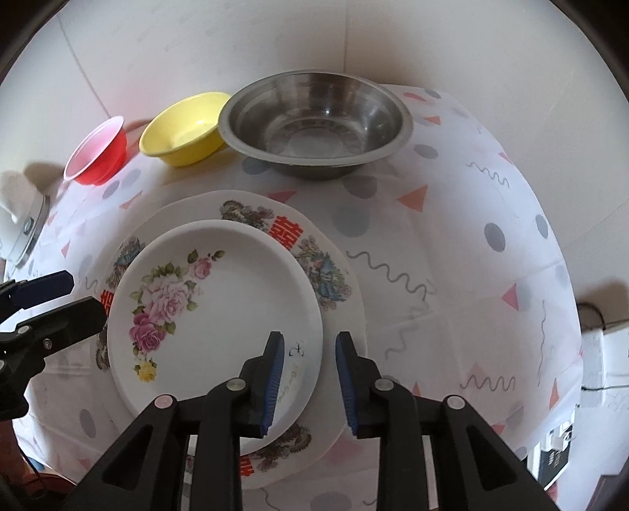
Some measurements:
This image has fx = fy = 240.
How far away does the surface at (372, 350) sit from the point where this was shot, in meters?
0.158 meters
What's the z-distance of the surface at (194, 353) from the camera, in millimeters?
148 millimeters
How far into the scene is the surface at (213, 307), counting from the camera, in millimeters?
159 millimeters
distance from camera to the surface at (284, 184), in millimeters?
202 millimeters
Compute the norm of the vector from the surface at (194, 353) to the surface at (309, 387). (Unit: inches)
3.4 inches
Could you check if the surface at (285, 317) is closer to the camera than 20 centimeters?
Yes
